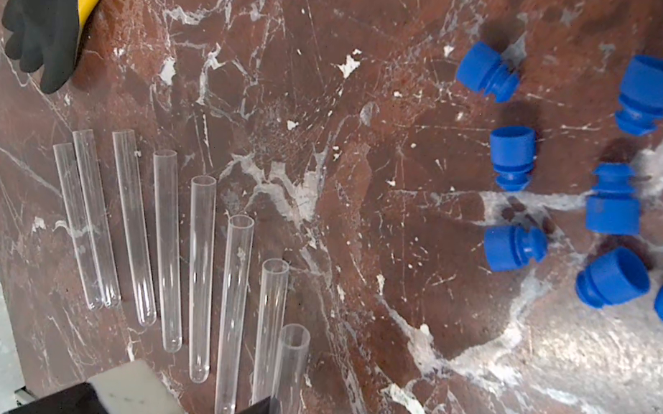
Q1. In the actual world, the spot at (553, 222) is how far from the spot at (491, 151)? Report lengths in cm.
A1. 3.5 cm

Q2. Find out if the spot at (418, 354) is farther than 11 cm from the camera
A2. Yes

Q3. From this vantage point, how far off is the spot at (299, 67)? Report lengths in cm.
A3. 24.5 cm

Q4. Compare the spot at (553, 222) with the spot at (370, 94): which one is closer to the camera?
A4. The spot at (553, 222)

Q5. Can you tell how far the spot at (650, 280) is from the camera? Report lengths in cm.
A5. 16.0 cm

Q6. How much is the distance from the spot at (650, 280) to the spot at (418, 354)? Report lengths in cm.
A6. 10.9 cm

